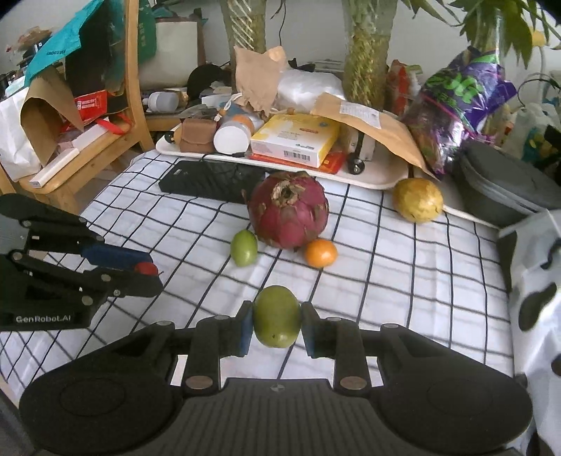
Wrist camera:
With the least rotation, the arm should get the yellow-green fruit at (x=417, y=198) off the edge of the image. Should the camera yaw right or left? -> left
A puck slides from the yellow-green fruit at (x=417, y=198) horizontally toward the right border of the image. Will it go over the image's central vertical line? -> no
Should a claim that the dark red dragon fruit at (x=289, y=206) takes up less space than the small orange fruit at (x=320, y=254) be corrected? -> yes
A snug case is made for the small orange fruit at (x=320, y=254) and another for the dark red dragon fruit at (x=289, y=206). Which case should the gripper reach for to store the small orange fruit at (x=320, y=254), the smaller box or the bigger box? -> the smaller box
